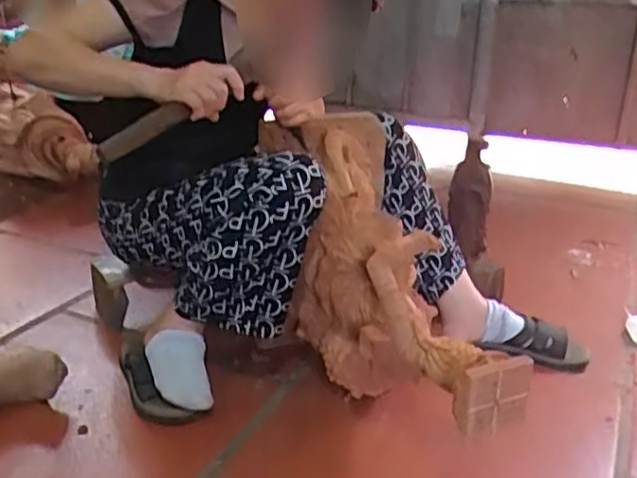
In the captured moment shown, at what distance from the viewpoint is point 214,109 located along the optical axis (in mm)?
949

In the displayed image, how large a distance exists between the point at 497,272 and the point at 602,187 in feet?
2.827

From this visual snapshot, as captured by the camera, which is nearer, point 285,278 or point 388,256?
point 388,256

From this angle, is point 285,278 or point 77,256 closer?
point 285,278

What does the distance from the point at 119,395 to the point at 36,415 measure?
12.5 centimetres

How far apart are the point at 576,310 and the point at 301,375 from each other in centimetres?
57.9

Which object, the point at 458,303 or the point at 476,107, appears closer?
the point at 458,303

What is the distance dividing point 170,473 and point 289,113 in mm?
604

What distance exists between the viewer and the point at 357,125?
109.5 cm

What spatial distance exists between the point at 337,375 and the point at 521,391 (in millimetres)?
327

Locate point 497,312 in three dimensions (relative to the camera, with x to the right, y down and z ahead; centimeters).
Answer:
(31.0, 12.7, 117.1)

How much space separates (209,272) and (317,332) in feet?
0.635

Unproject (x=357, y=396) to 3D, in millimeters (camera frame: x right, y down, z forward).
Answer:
(60, 242, 1037)

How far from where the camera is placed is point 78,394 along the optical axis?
106.9 cm

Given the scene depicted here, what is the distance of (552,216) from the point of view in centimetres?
174.0

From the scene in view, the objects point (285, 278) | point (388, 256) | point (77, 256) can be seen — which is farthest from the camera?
point (77, 256)

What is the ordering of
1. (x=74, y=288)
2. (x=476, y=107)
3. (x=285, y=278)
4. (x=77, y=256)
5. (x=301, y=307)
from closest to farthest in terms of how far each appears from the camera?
(x=285, y=278) < (x=301, y=307) < (x=74, y=288) < (x=77, y=256) < (x=476, y=107)

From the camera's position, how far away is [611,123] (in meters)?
2.167

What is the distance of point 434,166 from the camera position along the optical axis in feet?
5.611

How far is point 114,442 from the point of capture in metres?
0.998

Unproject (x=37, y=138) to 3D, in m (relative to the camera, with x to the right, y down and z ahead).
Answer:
(-0.764, -0.272, 1.837)

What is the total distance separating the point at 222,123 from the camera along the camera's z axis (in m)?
1.059

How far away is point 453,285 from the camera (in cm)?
119.2
